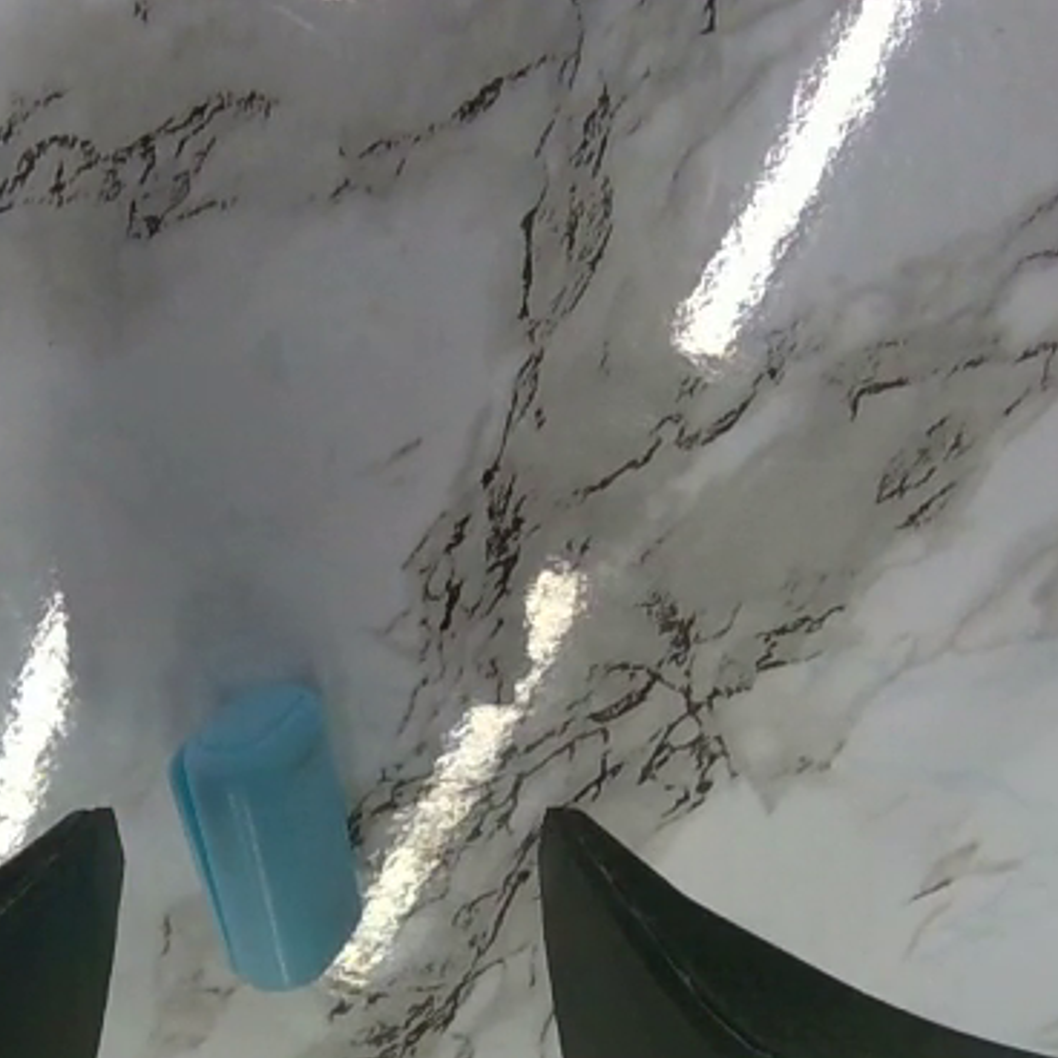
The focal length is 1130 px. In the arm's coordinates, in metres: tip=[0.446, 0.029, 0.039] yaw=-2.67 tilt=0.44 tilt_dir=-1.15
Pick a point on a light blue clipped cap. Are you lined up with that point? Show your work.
Light blue clipped cap: at (257, 780)
Spot straight below the gripper: (330, 811)
Gap right in the image ≈ -0.009 m
Gap up in the image ≈ 0.008 m
Image right, in the arm's axes = (cos(yaw), sin(yaw)) = (cos(-2.67), sin(-2.67)) = (-0.891, -0.454)
Image up, in the arm's axes = (-sin(yaw), cos(yaw)) = (0.454, -0.891)
Move = gap right × image right + gap up × image up = -0.009 × (-0.891, -0.454) + 0.008 × (0.454, -0.891) = (0.012, -0.003) m
Target = tip + move = (0.446, 0.029) + (0.012, -0.003) = (0.458, 0.026) m
Distance to move = √(0.012² + (-0.003)²) = 0.012 m
Lined up (within 0.02 m)? 0.012 < 0.02, so yes
